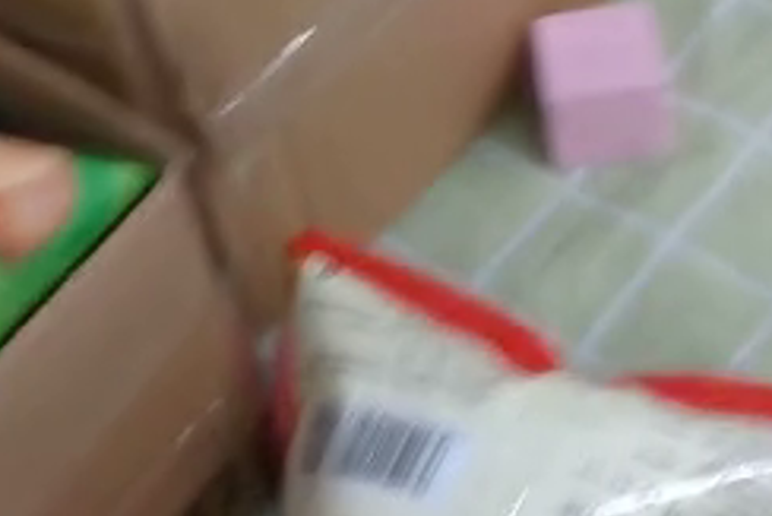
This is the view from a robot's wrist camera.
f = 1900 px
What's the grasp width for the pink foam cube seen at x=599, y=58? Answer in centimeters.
4.2 centimeters.
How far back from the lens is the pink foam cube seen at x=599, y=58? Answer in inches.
25.6 inches.
